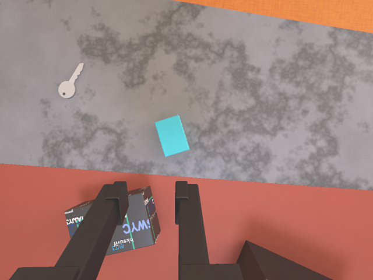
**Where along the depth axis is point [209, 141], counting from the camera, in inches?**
10.6 in

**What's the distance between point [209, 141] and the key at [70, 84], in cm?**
19.3 cm

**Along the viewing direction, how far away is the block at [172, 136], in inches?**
10.0 in

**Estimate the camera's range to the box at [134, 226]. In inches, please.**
9.0 in

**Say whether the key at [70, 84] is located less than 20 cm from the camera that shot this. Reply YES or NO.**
NO

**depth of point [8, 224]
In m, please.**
0.279 m

